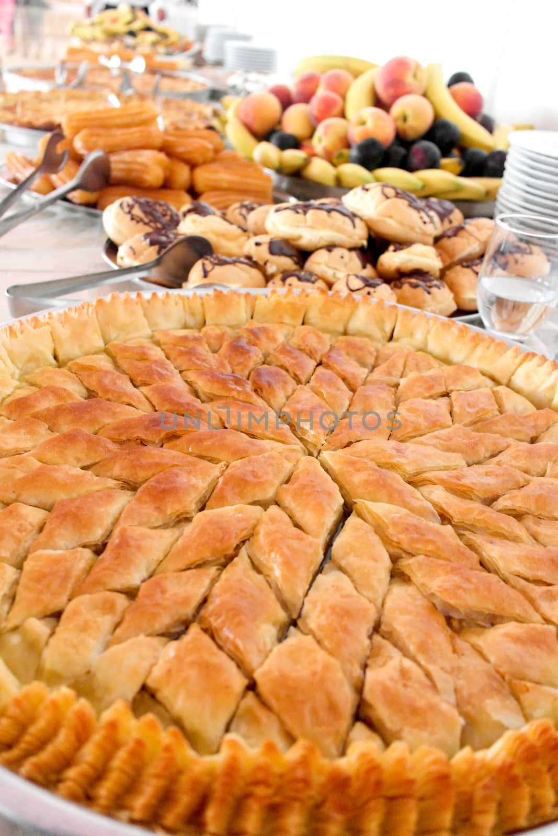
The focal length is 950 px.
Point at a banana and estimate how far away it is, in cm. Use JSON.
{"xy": [454, 112], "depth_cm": 132.1}
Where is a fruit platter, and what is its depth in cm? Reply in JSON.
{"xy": [374, 131], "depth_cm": 122.6}
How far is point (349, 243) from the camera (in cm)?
93.6
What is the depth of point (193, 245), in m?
0.95
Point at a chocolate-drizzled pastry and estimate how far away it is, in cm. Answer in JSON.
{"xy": [316, 225], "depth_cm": 93.2}
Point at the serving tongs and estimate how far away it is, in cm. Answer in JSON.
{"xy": [151, 271], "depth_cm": 93.4}
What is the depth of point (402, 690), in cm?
58.0
